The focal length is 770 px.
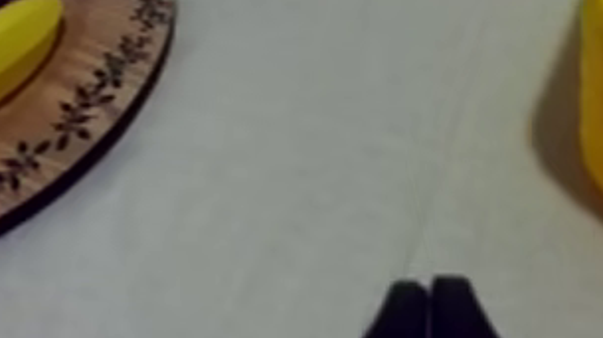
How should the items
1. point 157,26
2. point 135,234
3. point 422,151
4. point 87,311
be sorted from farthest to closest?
point 157,26 > point 422,151 > point 135,234 > point 87,311

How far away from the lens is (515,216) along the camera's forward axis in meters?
0.324

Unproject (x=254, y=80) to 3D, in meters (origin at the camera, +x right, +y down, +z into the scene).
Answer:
(-0.023, -0.043, 0.371)

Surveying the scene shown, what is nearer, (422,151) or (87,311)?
(87,311)

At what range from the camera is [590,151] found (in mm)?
322

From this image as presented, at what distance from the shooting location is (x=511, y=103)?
0.367 m

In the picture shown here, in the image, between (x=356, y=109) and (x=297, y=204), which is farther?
(x=356, y=109)

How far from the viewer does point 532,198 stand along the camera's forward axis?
331 millimetres

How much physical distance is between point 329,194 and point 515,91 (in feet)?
0.375

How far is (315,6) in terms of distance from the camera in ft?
1.339

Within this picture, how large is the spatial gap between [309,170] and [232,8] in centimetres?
11.7

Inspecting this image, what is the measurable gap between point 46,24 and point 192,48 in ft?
0.251

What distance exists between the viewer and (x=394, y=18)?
405 mm

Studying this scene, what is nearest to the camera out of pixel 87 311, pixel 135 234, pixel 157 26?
pixel 87 311

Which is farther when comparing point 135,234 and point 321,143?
point 321,143

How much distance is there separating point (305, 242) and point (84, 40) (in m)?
0.158

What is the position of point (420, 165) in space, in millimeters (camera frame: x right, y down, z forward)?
(53, -2, 341)

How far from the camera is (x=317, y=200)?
32.8 cm

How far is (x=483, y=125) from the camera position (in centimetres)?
35.7

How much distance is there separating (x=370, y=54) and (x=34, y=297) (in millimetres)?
203

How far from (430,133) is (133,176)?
0.449 ft

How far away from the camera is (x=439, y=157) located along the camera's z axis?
34.5cm

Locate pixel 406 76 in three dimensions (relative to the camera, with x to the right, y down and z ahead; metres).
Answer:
(0.052, -0.046, 0.376)
